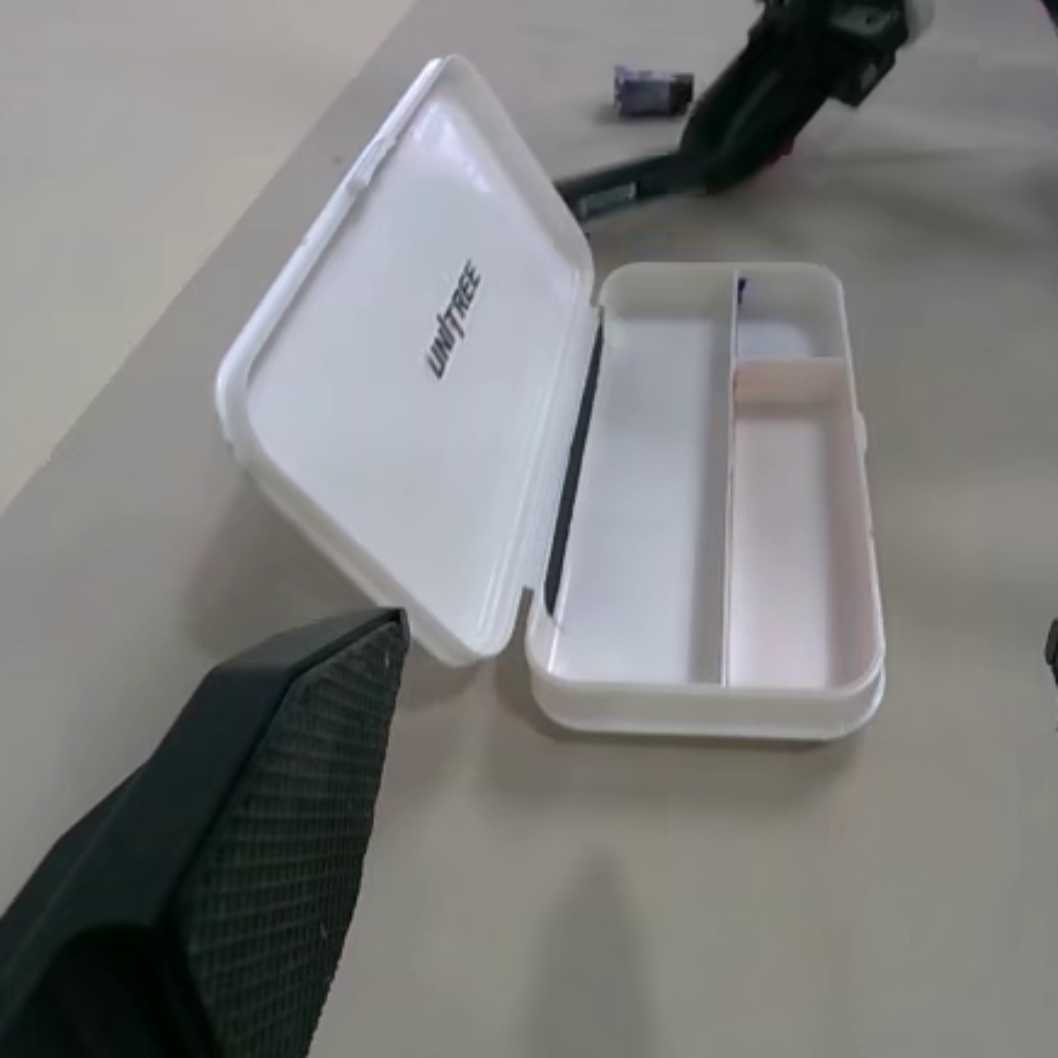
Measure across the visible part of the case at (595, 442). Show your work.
Physical size ~ 15.3 cm
Edges: (287, 264), (879, 607)
Apparent size = sqrt((879 - 287)**2 + (607 - 264)**2) = 684 px
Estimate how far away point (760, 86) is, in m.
0.369
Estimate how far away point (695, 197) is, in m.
0.400
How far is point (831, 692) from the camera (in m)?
0.212
